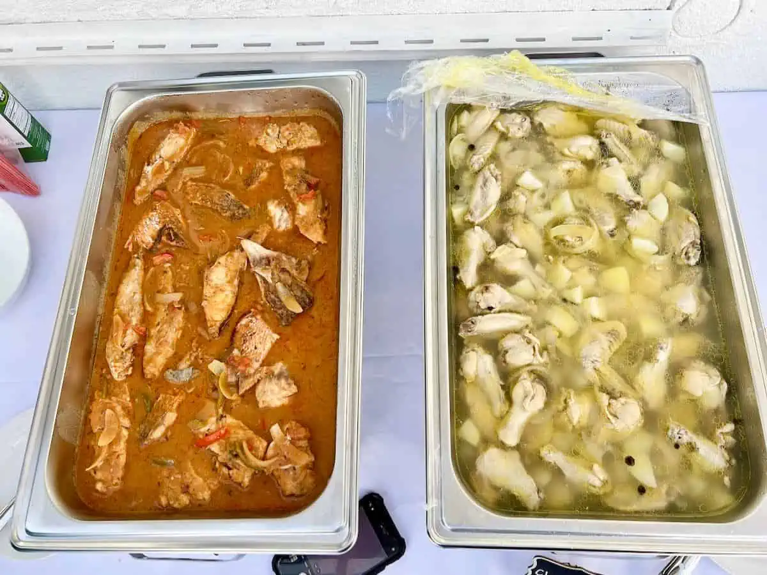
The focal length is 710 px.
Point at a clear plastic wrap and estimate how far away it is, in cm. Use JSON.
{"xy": [524, 89], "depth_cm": 82.2}
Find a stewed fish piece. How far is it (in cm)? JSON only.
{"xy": [126, 321], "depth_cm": 79.3}
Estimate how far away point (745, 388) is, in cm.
71.6
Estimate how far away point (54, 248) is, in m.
0.916
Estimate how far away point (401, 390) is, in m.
0.836
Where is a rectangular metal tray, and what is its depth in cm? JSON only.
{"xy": [80, 321], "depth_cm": 77.5}
